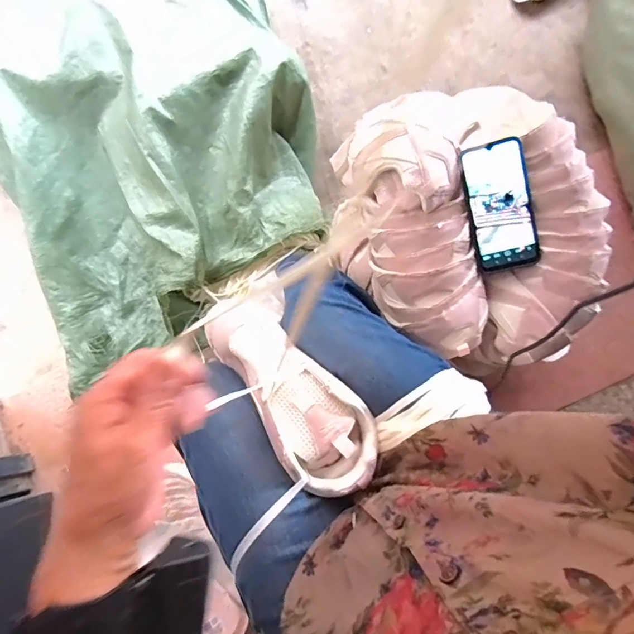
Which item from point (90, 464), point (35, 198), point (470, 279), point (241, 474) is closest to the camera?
point (90, 464)

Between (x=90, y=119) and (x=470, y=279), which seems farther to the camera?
(x=90, y=119)

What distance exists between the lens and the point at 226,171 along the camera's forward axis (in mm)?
831

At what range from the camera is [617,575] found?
190mm

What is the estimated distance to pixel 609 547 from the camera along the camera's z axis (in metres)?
0.203

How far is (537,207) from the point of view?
1.806 feet

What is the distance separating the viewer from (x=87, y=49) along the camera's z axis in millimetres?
803

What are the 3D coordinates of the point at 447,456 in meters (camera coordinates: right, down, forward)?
(0.124, 0.133, 0.399)

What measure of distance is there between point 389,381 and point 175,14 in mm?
843

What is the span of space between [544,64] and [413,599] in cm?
139.6

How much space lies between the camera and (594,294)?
574 mm

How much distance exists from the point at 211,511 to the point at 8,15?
1.231 m

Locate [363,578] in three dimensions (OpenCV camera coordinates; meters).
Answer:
(0.037, 0.212, 0.339)

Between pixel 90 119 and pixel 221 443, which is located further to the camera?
pixel 90 119

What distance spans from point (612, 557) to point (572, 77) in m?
1.327

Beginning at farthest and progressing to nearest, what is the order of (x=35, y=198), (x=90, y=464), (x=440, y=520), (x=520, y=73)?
1. (x=520, y=73)
2. (x=35, y=198)
3. (x=440, y=520)
4. (x=90, y=464)

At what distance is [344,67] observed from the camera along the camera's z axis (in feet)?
3.766

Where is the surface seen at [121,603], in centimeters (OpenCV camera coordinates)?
(-10.6, 15.6, 22.7)

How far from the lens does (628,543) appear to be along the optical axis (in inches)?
7.85

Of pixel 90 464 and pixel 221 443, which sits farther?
pixel 221 443

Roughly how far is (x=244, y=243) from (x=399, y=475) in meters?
0.568

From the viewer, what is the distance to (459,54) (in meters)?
1.186

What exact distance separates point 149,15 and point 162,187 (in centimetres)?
33.0
